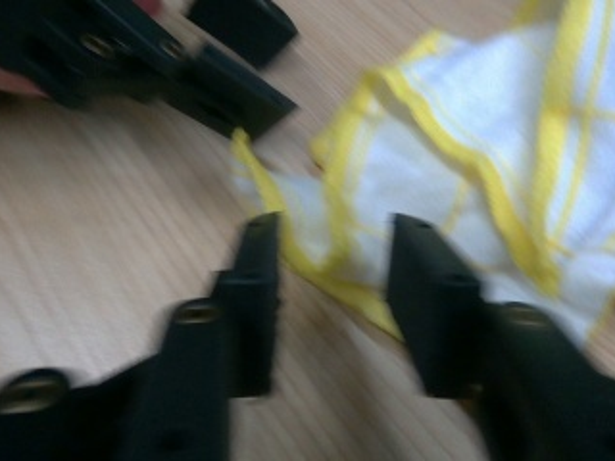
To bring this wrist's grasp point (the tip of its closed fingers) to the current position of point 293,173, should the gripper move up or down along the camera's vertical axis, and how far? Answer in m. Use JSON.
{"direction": "up", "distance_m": 0.028}

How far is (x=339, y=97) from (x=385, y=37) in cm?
4.8

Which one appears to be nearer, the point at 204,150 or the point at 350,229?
the point at 350,229

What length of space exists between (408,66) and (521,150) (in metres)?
0.055

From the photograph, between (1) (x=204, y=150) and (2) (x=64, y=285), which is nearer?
(2) (x=64, y=285)

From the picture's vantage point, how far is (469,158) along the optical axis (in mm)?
101

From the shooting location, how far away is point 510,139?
0.345 ft

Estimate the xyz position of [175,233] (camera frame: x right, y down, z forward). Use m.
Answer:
(-0.046, 0.001, 0.145)

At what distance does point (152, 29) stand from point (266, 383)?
9.5cm

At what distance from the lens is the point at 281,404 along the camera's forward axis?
12.0cm

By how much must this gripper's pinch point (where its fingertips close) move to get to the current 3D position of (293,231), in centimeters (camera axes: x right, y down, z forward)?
(-0.9, -0.6, 0.3)

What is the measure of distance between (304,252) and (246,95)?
2.14 inches

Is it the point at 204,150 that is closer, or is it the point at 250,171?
the point at 250,171

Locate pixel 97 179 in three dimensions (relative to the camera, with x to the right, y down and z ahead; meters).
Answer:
(-0.080, -0.019, 0.155)

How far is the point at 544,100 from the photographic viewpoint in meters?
0.110

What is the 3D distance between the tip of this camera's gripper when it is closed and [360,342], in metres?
0.035

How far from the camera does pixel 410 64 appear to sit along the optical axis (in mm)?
141

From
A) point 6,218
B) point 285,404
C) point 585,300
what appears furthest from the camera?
point 6,218

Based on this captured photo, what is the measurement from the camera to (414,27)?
8.15 inches

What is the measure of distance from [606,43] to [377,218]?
0.079 m

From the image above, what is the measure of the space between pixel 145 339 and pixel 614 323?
0.489 ft

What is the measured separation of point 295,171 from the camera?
0.160m

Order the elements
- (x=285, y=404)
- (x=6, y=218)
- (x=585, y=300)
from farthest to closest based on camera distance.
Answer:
(x=6, y=218) > (x=285, y=404) > (x=585, y=300)

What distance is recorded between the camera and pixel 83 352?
0.406ft

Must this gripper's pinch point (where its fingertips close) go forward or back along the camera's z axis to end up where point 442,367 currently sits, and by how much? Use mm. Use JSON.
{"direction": "back", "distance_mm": 36}

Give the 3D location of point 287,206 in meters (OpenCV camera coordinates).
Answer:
(-0.006, -0.006, 0.113)

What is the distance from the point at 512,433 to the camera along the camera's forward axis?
6.2cm
